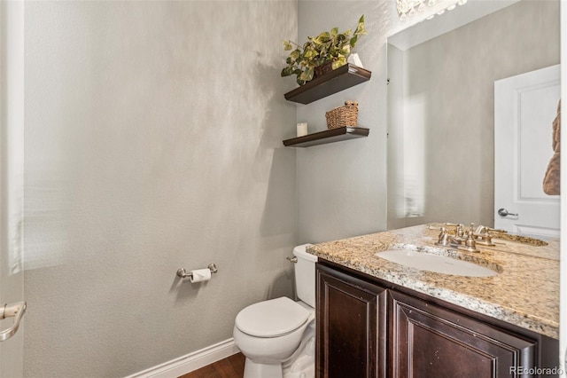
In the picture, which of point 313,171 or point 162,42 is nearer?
point 162,42

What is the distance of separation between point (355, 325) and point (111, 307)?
1.31 metres

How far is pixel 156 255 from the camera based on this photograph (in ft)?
5.25

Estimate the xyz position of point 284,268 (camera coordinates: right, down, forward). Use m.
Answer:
(0.01, 0.64, 2.16)

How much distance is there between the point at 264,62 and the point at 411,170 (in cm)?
132

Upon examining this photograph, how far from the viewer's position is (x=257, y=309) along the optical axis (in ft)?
5.46

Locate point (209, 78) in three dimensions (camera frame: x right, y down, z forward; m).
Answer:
(-0.49, -0.72, 1.76)

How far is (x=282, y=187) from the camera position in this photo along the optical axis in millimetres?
2143

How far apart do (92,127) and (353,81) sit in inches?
58.6

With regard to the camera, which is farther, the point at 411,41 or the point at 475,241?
the point at 411,41

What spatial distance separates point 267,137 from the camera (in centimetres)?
205

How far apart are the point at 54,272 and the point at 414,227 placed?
182cm

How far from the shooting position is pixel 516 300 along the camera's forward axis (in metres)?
0.65

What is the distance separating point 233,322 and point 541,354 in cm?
170

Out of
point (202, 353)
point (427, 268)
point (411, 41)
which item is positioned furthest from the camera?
point (202, 353)

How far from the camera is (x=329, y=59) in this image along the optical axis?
5.46 feet

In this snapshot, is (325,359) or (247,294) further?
(247,294)

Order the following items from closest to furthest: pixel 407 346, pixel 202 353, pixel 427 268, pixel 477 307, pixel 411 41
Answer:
pixel 477 307, pixel 407 346, pixel 427 268, pixel 411 41, pixel 202 353

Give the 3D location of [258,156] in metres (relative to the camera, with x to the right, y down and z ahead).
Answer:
(-0.19, -0.24, 2.00)

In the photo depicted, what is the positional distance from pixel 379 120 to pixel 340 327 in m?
1.14

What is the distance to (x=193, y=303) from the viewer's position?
173 centimetres

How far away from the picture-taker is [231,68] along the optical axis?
185cm

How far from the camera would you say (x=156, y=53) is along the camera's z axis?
1.59 metres
